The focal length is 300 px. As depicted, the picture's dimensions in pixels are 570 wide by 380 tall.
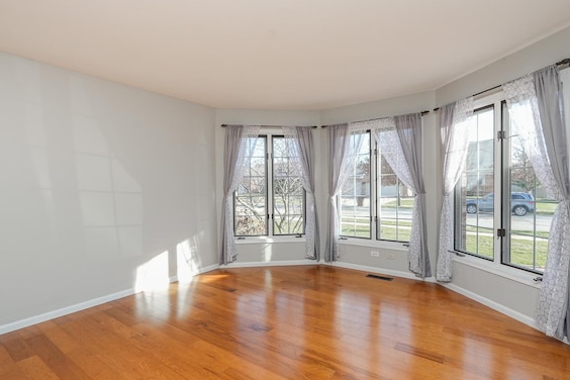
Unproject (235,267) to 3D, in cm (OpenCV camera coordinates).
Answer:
(-84, 131, 506)

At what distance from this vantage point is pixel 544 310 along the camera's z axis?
2.79m

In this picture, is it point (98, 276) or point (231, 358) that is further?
point (98, 276)

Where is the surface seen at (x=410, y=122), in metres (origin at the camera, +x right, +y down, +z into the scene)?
(1.81, -0.97, 4.46)

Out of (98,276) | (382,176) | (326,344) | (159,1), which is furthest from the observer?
(382,176)

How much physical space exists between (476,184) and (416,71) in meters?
1.53

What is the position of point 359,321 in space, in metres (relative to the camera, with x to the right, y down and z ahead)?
(0.74, 1.33, 3.06)

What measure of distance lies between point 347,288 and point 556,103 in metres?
2.89

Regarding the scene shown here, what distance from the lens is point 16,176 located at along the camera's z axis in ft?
9.25

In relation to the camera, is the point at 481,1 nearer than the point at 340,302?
Yes

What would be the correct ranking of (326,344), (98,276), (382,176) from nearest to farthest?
(326,344)
(98,276)
(382,176)

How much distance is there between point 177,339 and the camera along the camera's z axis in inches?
106

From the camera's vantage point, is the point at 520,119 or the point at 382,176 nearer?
the point at 520,119

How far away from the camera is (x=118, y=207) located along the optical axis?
365cm

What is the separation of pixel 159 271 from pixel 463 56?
4492 mm

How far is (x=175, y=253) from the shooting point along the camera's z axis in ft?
14.3

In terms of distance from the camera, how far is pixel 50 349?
8.16 ft

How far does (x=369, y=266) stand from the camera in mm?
4915

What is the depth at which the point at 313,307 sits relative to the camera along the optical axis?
11.2 feet

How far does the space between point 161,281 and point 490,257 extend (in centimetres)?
418

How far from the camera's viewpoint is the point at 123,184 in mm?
3719

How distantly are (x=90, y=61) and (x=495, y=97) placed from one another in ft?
14.3

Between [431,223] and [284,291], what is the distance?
228 cm
